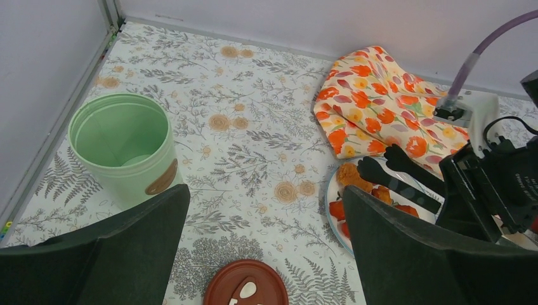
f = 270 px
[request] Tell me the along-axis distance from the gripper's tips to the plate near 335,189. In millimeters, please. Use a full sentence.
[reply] In the gripper's forward direction, the gap from the tips to the plate near 335,189 measures 181 millimeters.
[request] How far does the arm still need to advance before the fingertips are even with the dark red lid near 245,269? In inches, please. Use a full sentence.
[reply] In the pointing direction, the distance still to close between the jaws and the dark red lid near 245,269 is 1.6 inches.
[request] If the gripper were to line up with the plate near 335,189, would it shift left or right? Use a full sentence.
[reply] To grasp the plate near 335,189, the jaws have to slide right.
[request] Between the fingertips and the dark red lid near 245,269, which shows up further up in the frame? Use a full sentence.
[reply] The fingertips are further up in the frame.
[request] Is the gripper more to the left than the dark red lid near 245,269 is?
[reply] no
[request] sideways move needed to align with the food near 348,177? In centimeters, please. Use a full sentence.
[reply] The side offset from the fingertips to the food near 348,177 works out to 13.7 centimeters right.
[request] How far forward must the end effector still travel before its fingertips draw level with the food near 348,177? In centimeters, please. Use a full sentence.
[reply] The approach depth from the fingertips to the food near 348,177 is about 19.2 centimeters.
